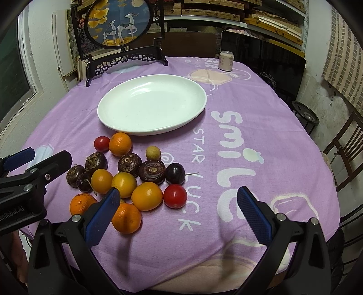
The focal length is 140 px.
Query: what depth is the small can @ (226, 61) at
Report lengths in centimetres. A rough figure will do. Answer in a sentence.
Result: The small can @ (226, 61) lies at roughly 49 centimetres from the camera.
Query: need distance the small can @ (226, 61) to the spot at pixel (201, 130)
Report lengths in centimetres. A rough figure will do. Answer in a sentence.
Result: Measured point to point, the small can @ (226, 61) and the spot at pixel (201, 130) are 43 centimetres apart.
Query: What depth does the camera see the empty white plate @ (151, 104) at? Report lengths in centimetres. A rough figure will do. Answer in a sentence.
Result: The z-distance from the camera to the empty white plate @ (151, 104) is 32 centimetres.
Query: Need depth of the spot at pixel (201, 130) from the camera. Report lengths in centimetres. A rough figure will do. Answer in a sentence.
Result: The camera depth at the spot at pixel (201, 130) is 27 centimetres.
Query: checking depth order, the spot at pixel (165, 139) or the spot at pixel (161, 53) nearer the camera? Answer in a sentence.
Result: Of the spot at pixel (165, 139) and the spot at pixel (161, 53), the camera is closer to the spot at pixel (165, 139).
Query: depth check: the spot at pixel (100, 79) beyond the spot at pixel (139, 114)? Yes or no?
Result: Yes
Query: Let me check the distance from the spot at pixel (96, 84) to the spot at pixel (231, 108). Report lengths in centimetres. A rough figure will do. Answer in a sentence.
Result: The estimated distance from the spot at pixel (231, 108) to the spot at pixel (96, 84) is 52 centimetres.
